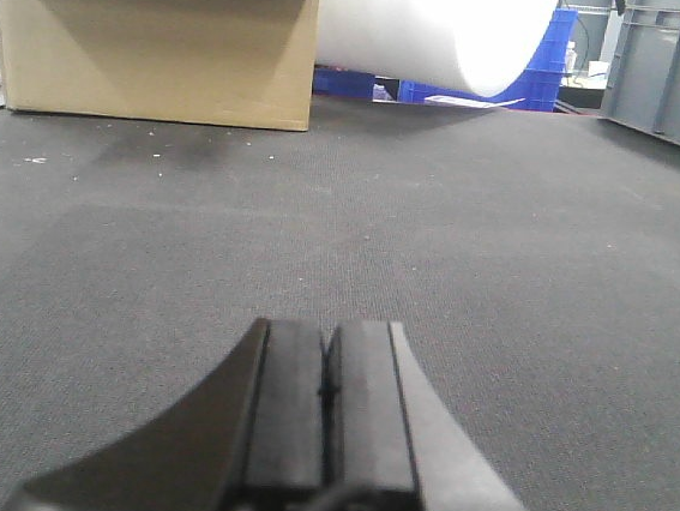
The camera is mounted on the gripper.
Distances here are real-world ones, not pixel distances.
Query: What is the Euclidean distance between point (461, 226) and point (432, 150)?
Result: 12.4 in.
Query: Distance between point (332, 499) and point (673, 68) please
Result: 47.5 in.
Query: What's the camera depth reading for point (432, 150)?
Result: 35.3 in.
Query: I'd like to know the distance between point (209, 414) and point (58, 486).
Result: 0.8 in.
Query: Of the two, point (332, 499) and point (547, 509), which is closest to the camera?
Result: Point (332, 499).
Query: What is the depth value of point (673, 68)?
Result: 41.9 in.
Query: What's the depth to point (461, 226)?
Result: 24.0 in.
